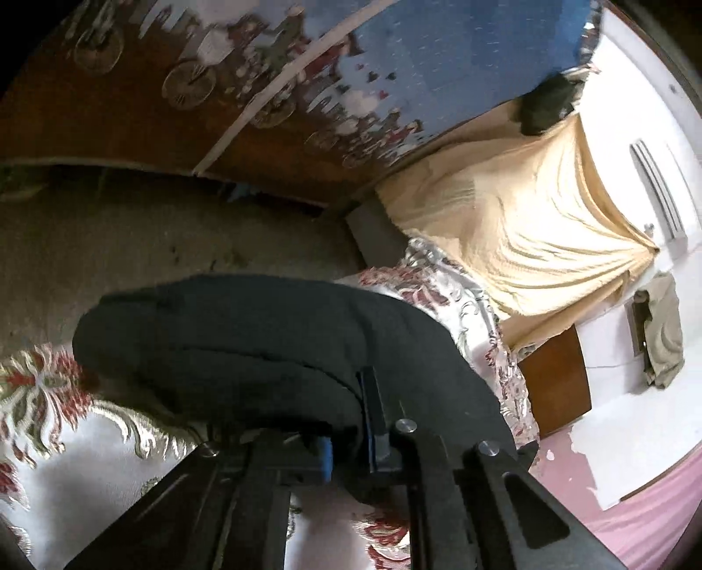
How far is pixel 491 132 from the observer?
0.933 m

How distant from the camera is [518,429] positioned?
617 millimetres

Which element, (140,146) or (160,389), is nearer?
(160,389)

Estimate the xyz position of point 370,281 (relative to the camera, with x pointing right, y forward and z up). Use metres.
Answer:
(0.029, 0.328, 0.029)

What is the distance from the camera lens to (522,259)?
40.76 inches

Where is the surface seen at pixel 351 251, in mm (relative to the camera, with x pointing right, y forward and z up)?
(19, 1230, 246)

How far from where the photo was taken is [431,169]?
3.377 feet

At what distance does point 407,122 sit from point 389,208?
0.532 metres

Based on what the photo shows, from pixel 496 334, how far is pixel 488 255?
0.572 m

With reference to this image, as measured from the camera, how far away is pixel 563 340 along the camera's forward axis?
4.277 ft

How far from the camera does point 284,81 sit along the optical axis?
35.4cm

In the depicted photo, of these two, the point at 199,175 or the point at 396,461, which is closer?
the point at 396,461

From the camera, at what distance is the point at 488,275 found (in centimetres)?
102.1

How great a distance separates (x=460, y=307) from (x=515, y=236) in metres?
0.882

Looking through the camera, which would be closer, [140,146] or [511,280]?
[140,146]

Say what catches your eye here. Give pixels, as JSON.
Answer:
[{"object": "black padded jacket", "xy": [246, 342]}]

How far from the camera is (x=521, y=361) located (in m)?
1.423

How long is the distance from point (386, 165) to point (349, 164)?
0.569 feet
